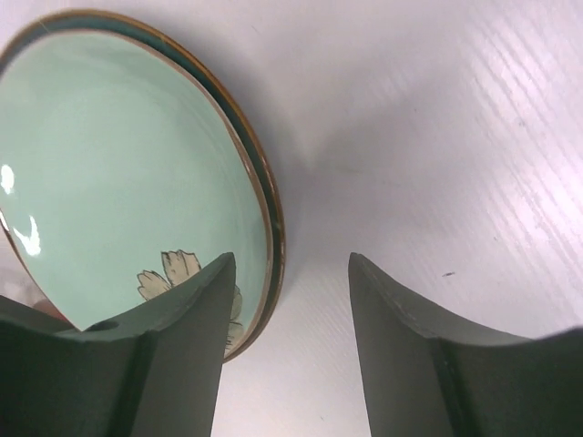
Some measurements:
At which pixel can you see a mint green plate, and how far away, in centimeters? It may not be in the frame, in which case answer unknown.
column 119, row 174, 21 cm

